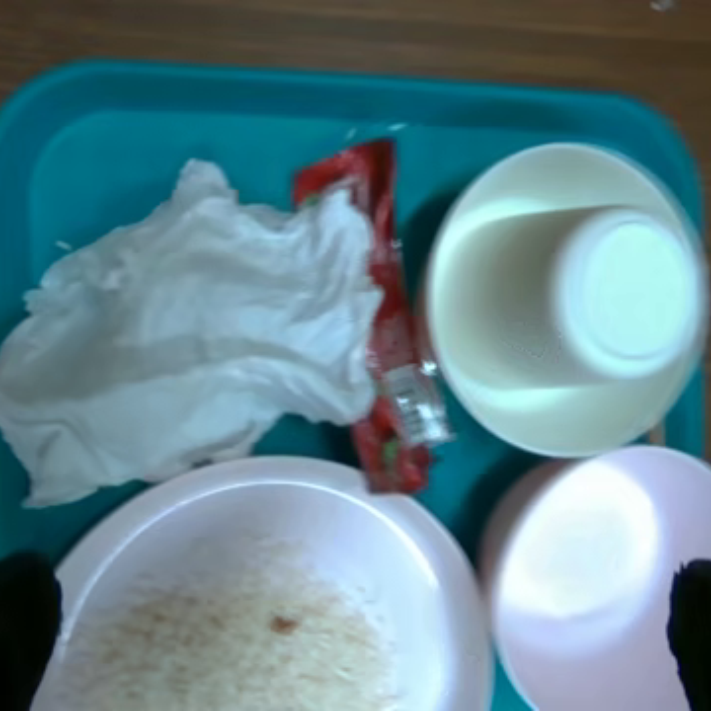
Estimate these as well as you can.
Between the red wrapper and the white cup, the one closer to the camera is the white cup.
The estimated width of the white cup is 8 centimeters.
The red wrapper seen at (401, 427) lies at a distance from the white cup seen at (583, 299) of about 8 centimeters.
